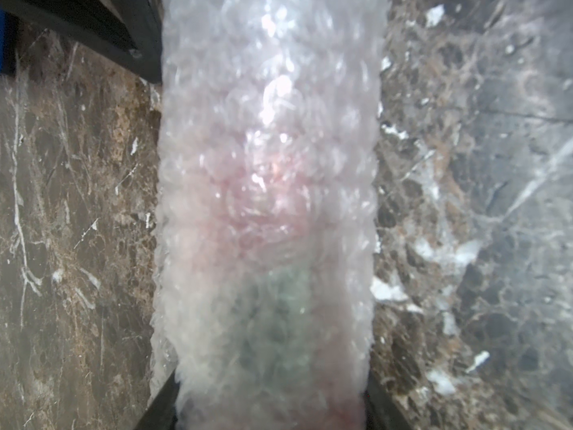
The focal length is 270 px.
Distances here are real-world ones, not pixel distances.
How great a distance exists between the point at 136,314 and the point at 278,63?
0.521ft

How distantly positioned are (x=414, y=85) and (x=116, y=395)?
0.228m

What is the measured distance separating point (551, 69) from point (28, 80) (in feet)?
0.999

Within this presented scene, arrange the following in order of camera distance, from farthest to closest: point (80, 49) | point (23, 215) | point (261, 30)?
point (23, 215)
point (80, 49)
point (261, 30)

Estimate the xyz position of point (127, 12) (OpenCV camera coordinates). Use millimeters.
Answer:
(-64, -76, 108)

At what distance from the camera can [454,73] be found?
9.7cm

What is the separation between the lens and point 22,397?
214 millimetres

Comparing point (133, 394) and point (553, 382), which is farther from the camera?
point (133, 394)

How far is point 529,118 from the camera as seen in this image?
0.089 m

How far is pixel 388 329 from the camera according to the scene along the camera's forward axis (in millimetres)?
104

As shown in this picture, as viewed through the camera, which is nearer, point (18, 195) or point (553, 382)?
point (553, 382)

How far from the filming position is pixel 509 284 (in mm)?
91

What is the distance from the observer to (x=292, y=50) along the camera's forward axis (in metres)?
0.060

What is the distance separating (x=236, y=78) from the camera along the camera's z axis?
60 millimetres

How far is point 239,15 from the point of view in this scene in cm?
5.9

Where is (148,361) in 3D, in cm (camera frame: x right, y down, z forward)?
(-8.2, 8.2, 15.4)

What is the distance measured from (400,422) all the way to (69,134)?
0.767 ft

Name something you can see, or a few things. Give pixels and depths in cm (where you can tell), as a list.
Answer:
- bottle (265, 194)
- bubble wrap (263, 59): 5.9 cm
